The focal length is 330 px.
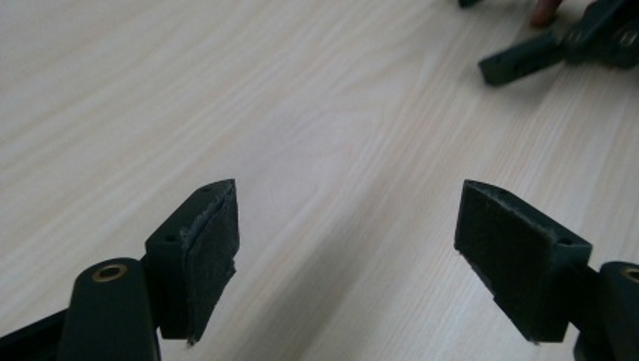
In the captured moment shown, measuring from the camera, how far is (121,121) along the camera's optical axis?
0.593 feet

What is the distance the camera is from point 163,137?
17.8 centimetres

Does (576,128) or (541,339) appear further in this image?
(576,128)

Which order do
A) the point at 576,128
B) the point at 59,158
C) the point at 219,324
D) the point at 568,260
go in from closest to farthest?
the point at 568,260
the point at 219,324
the point at 59,158
the point at 576,128

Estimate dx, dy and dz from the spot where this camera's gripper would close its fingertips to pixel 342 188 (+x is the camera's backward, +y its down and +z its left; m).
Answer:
(-0.061, -0.003, -0.003)

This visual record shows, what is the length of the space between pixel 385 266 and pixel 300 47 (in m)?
0.152

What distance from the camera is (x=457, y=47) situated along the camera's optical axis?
233 millimetres

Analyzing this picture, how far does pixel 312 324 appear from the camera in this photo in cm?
14.4

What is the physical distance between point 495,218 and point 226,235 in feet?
0.235

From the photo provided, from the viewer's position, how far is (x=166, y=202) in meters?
0.163

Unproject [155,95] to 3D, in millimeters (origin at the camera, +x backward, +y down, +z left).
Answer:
(-190, -50, 96)

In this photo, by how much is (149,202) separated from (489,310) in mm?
172

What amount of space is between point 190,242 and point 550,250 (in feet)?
0.250

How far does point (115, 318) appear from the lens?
54 mm

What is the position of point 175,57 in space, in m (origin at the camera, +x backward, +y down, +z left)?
(-0.205, -0.077, 0.091)

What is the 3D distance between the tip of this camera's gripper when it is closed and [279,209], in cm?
6.1

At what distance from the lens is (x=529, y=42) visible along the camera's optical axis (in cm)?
18.9

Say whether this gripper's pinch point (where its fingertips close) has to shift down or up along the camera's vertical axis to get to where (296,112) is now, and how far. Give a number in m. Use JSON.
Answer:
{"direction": "up", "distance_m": 0.048}

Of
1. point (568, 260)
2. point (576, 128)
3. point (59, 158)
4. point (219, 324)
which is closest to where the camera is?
point (568, 260)

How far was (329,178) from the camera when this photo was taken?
176 mm

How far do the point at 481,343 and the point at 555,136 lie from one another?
0.138 metres

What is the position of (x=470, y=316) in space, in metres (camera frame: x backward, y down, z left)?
(-0.151, 0.063, -0.070)

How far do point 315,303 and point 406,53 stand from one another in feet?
0.573

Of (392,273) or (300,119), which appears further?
(300,119)

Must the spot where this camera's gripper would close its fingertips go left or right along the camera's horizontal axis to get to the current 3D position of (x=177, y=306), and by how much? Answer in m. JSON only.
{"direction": "left", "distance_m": 0.040}

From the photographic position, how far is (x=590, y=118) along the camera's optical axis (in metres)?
0.212
